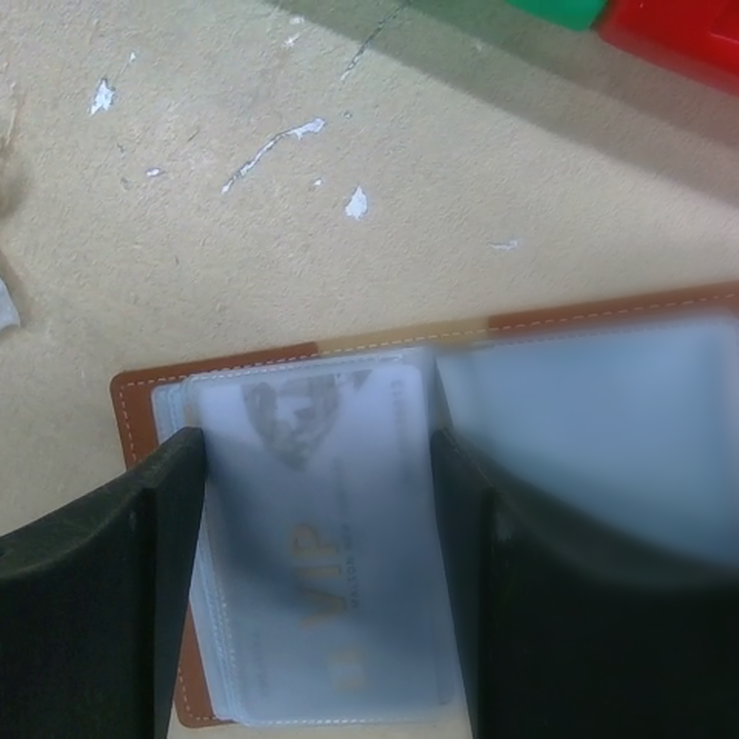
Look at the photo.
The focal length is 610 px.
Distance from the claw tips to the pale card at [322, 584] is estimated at 35 millimetres.
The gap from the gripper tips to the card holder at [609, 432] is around 69 millimetres.
